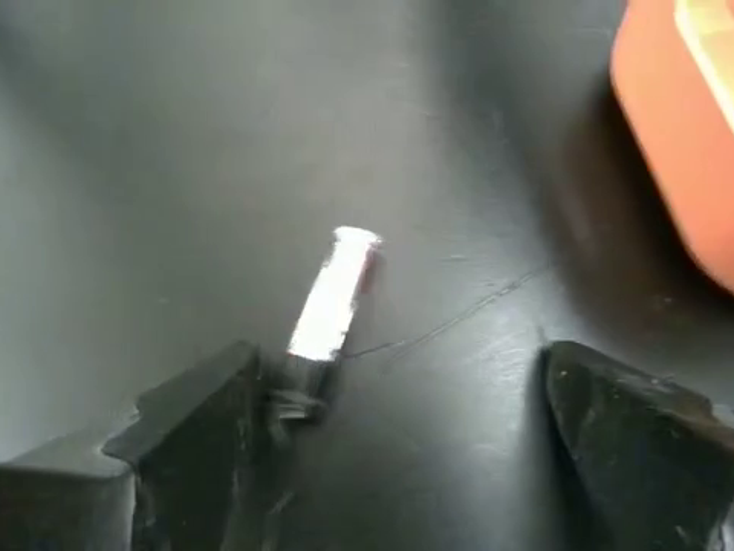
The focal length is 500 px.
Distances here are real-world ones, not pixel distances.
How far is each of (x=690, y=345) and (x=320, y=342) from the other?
80 millimetres

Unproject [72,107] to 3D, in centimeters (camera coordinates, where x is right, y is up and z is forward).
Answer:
(-8.1, 4.6, 13.4)

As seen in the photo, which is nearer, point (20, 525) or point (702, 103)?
point (20, 525)

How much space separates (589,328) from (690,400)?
37 mm

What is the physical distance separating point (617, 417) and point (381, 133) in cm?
8.4

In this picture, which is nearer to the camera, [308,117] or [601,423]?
[601,423]

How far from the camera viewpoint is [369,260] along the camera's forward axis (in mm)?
116

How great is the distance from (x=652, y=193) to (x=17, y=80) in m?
0.172

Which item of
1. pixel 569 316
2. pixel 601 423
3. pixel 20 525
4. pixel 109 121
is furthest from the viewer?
pixel 109 121

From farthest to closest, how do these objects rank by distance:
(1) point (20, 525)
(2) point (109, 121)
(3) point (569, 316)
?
(2) point (109, 121) > (3) point (569, 316) > (1) point (20, 525)

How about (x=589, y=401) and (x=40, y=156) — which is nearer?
(x=589, y=401)

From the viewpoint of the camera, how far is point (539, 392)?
106mm

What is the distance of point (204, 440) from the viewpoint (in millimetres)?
71

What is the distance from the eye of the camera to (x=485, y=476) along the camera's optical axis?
101 millimetres

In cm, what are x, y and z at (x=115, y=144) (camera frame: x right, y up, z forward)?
(-6.7, 3.5, 13.0)

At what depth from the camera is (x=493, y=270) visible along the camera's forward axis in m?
0.115

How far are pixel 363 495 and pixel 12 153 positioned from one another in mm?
125

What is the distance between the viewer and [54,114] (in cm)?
13.4

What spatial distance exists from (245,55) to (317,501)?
4.53 inches

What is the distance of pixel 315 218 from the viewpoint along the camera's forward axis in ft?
0.396

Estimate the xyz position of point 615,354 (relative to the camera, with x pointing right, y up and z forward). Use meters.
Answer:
(0.054, -0.017, 0.108)

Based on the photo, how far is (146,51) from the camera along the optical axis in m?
0.138

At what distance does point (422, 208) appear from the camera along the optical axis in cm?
12.1
